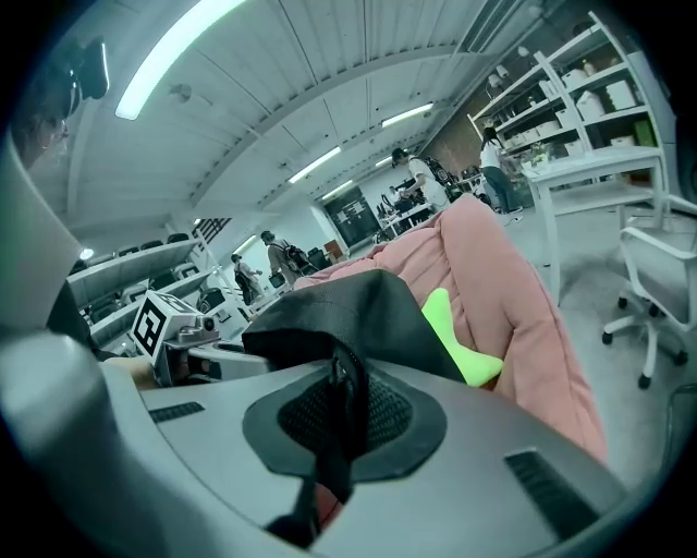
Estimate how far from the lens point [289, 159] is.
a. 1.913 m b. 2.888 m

b

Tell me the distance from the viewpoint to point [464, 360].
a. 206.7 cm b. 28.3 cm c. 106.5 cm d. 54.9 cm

b

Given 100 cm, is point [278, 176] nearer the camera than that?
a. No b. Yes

a

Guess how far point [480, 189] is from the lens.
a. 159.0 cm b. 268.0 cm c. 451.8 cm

b

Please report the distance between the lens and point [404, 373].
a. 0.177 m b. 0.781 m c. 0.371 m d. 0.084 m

d

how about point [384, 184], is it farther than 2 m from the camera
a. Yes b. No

a

